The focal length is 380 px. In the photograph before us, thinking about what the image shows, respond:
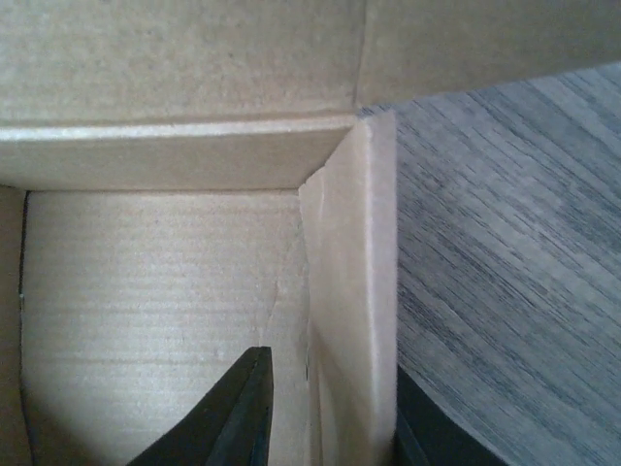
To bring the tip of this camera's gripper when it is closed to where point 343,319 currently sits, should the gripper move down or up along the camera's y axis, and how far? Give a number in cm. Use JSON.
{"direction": "up", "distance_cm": 1.7}

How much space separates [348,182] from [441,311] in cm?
7.0

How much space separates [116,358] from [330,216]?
86 millimetres

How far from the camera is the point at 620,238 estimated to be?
0.116 meters

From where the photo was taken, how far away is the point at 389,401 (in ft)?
0.199

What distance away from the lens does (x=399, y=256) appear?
12.2 cm

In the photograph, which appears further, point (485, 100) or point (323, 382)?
point (485, 100)

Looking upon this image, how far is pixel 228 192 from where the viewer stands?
11.8cm

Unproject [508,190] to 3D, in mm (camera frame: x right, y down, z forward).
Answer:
(64, -13, 119)

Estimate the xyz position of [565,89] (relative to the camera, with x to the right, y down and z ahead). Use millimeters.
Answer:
(83, -46, 121)

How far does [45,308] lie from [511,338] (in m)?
0.148

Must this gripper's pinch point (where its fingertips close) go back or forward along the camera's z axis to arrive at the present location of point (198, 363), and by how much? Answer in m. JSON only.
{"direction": "forward", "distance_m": 0.022}

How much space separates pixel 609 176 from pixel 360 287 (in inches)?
4.14

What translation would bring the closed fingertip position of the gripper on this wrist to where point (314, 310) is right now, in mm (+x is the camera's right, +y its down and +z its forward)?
(0, -12, 14)

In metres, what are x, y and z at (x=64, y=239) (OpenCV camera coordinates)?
(-0.079, 0.002, 0.122)

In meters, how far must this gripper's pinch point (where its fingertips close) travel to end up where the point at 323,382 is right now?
0.009

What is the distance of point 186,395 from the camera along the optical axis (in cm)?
11.7

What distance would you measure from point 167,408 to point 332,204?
0.086m

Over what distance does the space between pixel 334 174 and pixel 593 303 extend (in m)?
0.097

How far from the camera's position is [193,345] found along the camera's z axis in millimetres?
117

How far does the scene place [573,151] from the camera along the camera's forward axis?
4.69 inches

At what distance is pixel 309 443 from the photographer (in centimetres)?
11.4

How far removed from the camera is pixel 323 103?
0.060 meters
